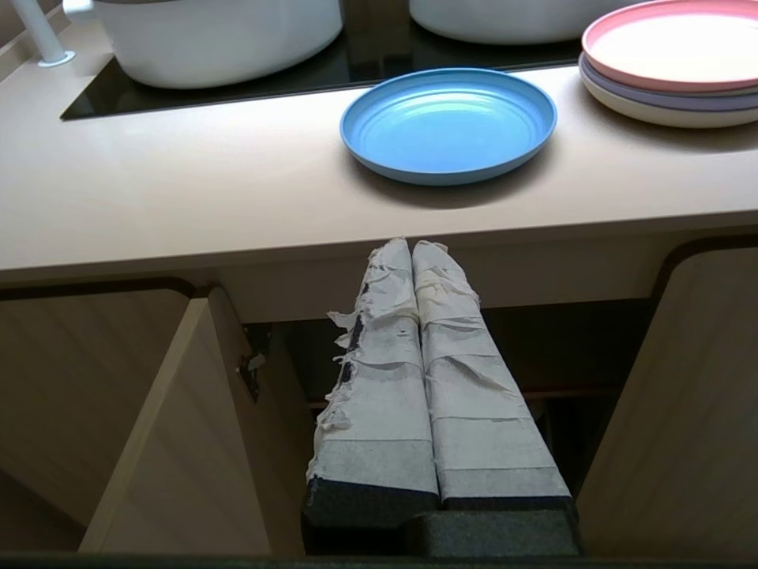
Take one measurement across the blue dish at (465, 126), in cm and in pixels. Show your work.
Real span ≈ 19.5 cm
Edges: (340, 126), (553, 126)
Apparent span = 553 - 340 = 213 px
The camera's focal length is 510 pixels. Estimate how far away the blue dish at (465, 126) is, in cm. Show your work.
Distance from the camera = focal length × real span / apparent span = 510 × 19.5 / 213 = 46.7 cm
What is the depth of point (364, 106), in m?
0.52
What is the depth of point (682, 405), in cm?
57.5
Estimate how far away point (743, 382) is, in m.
0.54
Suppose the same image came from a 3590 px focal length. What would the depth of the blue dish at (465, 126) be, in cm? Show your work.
Distance from the camera = focal length × real span / apparent span = 3590 × 19.5 / 213 = 328.7 cm
